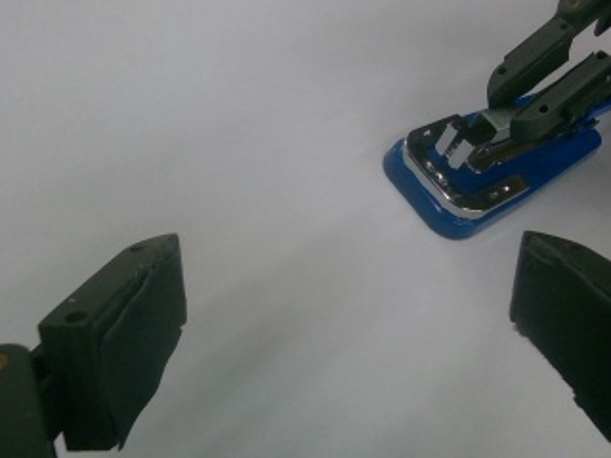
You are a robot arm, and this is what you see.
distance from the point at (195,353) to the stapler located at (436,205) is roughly 11.9 centimetres
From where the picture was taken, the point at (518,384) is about 15.9 centimetres away.
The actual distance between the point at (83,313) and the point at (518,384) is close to 15.7 centimetres.
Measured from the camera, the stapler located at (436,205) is 18.6 centimetres away.
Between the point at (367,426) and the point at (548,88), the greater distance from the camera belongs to the point at (548,88).
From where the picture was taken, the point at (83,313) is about 6.5 centimetres away.
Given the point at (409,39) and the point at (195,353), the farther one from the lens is the point at (409,39).
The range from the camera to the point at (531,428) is 15.1 centimetres.
